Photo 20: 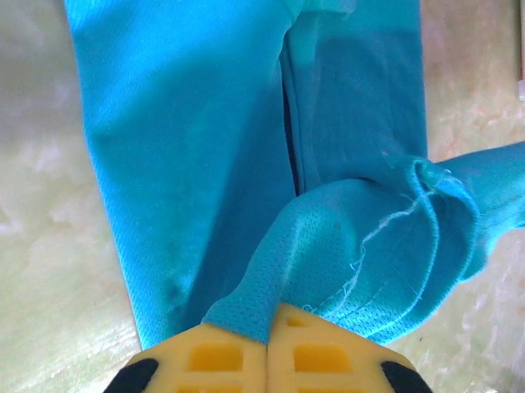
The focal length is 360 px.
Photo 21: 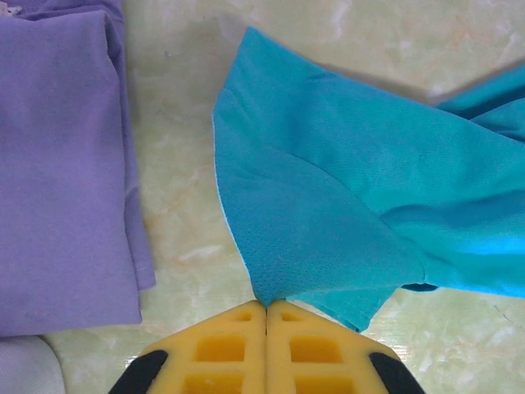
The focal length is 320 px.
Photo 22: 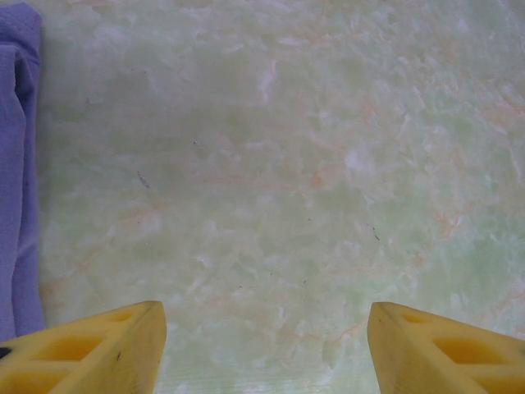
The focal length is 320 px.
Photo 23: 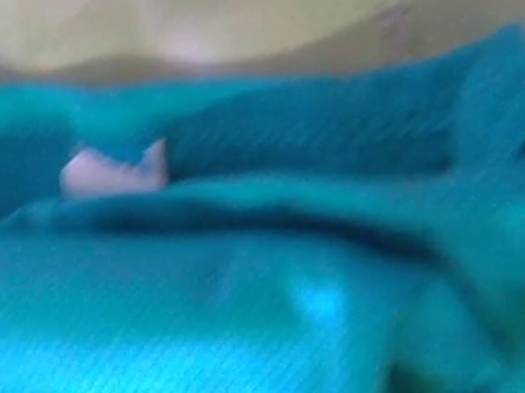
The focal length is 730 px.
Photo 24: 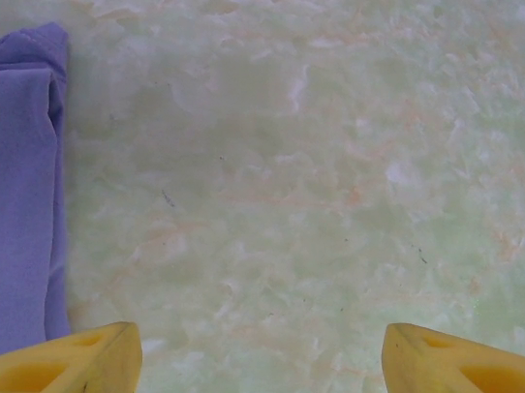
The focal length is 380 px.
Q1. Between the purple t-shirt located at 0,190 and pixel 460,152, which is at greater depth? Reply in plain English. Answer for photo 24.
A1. From the camera's viewpoint, the farther of the purple t-shirt located at 0,190 and pixel 460,152 is pixel 460,152.

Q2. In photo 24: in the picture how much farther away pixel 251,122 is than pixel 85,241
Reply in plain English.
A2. The distance from the camera to pixel 251,122 exceeds that to pixel 85,241 by 1.9 in.

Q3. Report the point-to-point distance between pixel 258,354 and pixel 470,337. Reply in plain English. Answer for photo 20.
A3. Measured in 3D, the distance from pixel 258,354 to pixel 470,337 is 13.8 in.

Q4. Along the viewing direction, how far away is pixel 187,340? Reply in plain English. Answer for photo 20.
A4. The distance between the camera and pixel 187,340 comes out to 2.8 in.

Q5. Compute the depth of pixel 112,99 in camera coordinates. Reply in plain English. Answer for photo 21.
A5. From the lens, pixel 112,99 is about 7.4 in away.

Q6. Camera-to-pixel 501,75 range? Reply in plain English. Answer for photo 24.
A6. The range from the camera to pixel 501,75 is 14.0 in.

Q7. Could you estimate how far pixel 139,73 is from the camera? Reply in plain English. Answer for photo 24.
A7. From the lens, pixel 139,73 is about 9.7 in away.

